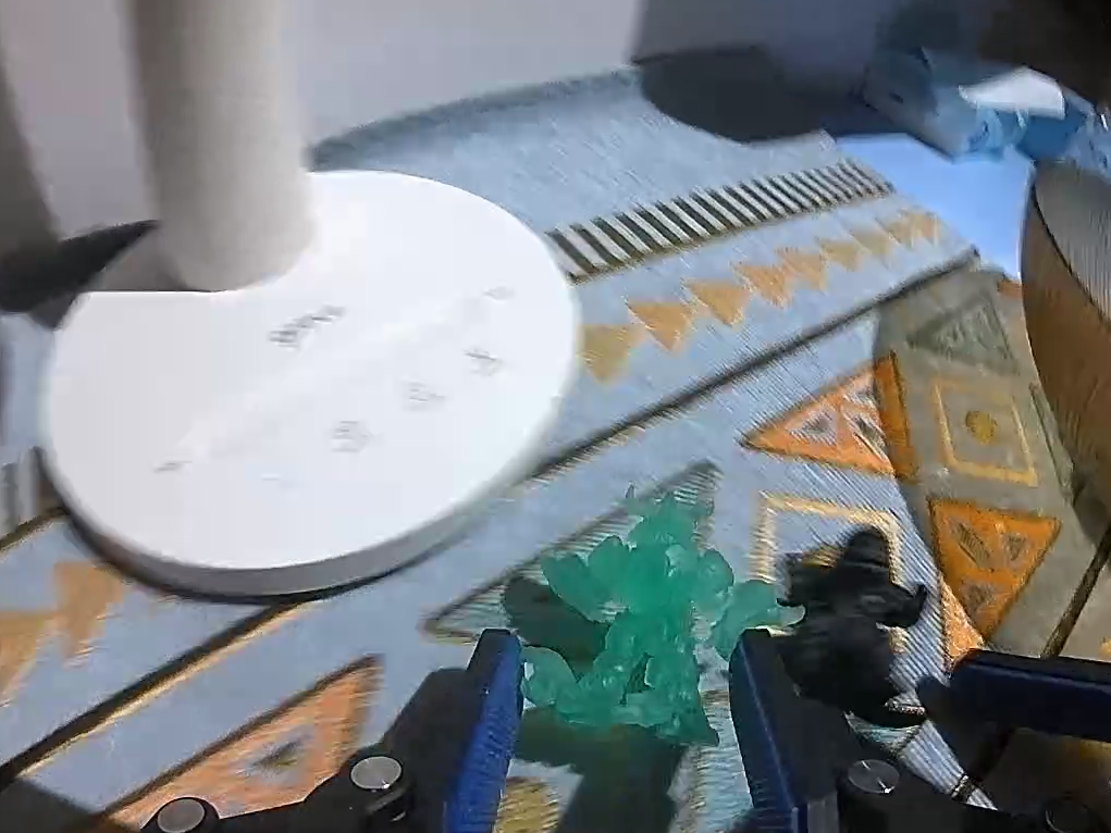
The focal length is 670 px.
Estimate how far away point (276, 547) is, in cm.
12.4
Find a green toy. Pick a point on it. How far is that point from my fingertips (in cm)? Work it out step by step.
Where the fingertips would meet: at (619, 651), depth ≈ 13.1 cm
Green toy: at (649, 586), depth ≈ 12.7 cm
Forward = object depth − fingertip depth = 12.7 − 13.1 = -0.4 cm
Right of the fingertips ≈ 0.6 cm
Down from the fingertips ≈ -1.4 cm
Distance = √(forward² + right² + down²) = √((-0.4)² + 0.6² + (-1.4)²) = 1.6 cm
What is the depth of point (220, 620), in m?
0.13
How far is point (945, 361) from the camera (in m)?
0.24
